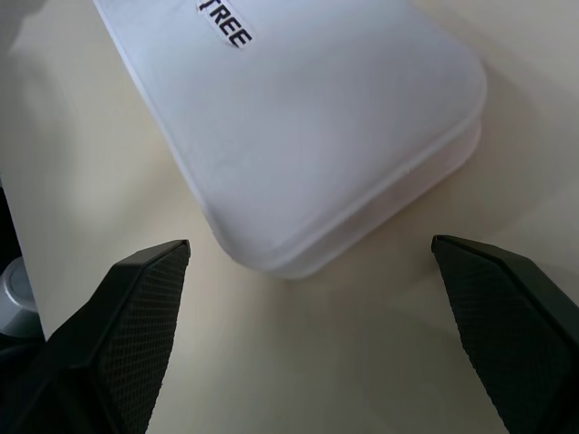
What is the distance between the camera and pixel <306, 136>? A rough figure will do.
10 centimeters.
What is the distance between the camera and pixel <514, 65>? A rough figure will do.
11 centimeters.
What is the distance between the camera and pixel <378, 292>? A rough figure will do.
10 centimeters.
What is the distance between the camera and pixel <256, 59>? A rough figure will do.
11 centimeters.
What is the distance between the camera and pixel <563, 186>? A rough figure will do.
10 centimeters.
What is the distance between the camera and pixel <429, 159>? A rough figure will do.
9 centimeters.
